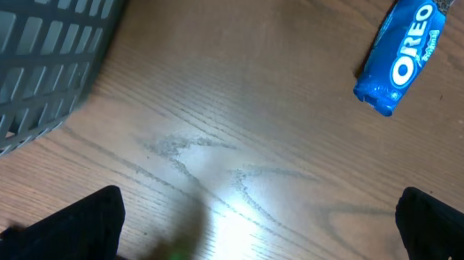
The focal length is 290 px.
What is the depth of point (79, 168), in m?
0.345
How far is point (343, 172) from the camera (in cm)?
34.5
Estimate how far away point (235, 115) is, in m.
0.336
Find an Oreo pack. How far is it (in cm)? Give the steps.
Location: (410, 31)
Endpoints: (393, 8), (439, 37)
Size in pixels = √((439 - 393)² + (37 - 8)²) = 54 px
Physical size ≈ 5.5 cm
Distance from the camera = focal length · physical size / size in pixels = 290 · 5.5 / 54 = 29.5 cm
